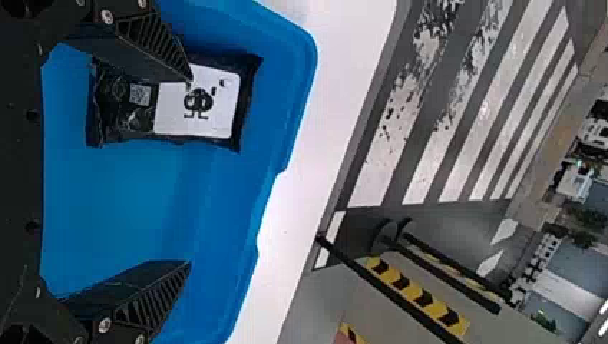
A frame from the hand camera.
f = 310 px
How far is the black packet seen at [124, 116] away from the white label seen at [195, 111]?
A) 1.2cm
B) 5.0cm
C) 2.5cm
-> B)
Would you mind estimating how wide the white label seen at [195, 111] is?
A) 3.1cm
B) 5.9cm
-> B)
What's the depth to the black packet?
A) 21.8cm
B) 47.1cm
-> A)
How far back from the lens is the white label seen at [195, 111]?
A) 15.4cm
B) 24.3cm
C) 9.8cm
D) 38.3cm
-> B)
